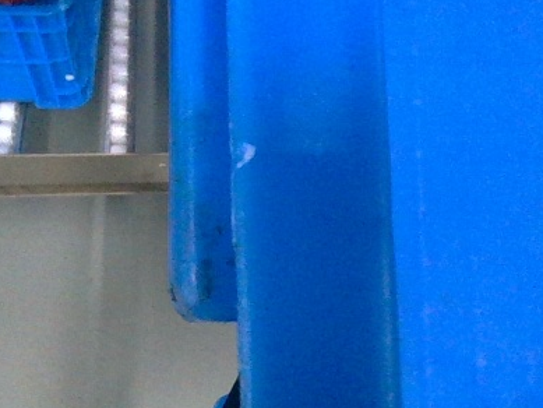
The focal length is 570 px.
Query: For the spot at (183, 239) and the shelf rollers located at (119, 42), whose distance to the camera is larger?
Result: The shelf rollers located at (119, 42)
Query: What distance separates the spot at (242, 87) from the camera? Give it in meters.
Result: 0.064m
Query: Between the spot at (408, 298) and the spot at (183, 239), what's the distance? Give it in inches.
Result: 6.3in
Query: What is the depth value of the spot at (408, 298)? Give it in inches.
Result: 8.7in
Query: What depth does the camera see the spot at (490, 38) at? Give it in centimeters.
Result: 23.5cm
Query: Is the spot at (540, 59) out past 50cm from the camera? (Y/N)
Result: N
